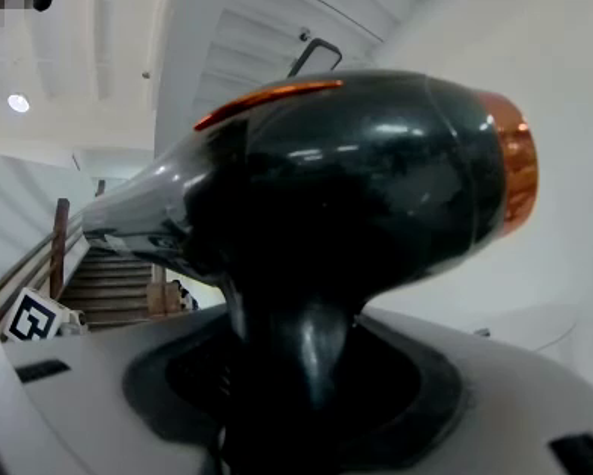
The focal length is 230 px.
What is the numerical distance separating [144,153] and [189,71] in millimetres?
4642

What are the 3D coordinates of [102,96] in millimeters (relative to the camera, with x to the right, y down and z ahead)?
(-4071, -2672, 3260)

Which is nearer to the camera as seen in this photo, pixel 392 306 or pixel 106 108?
pixel 392 306

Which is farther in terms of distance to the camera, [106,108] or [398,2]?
[106,108]

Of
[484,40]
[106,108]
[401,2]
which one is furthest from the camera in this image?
[106,108]

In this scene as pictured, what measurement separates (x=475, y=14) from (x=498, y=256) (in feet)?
4.36

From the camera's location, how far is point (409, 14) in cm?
99.6

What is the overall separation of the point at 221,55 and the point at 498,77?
1.64 meters

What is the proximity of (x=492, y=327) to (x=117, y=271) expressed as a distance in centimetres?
410.5

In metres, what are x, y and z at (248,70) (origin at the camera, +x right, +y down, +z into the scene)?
(-0.348, -1.159, 1.314)

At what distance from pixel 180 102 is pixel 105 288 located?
2.82m

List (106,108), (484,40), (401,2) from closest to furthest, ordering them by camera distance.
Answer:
(484,40) → (401,2) → (106,108)

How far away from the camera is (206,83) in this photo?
1.34 metres

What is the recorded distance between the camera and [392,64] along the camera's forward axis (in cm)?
121.1

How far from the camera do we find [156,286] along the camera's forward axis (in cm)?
108.5

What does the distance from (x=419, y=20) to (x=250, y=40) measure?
3.762 ft

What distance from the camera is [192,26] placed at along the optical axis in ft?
2.51

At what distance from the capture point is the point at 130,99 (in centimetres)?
352.1

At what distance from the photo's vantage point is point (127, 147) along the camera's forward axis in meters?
4.38

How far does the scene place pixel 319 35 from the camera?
3.705ft

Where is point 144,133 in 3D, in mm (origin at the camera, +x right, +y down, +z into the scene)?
(-3462, -2178, 4223)

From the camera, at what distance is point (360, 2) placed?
912 mm
